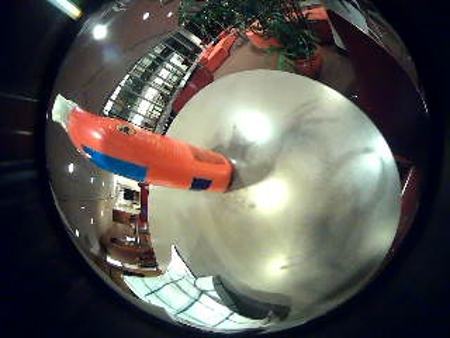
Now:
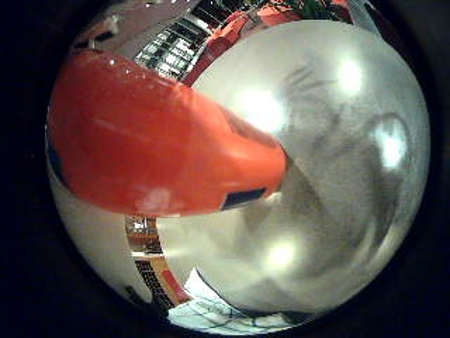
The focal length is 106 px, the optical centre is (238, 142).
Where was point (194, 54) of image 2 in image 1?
[187, 69]
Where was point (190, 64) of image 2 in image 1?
[183, 79]
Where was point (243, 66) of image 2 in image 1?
[202, 112]
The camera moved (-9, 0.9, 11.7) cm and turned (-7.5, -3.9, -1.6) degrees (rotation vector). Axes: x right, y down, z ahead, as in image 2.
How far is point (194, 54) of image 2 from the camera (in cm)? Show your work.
Match in image 1: (187, 69)
Lens distortion: too large to triangulate
Depth ≈ 411.5 cm
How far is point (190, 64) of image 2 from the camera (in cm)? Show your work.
Match in image 1: (183, 79)
Lens distortion: too large to triangulate
Depth ≈ 421.6 cm
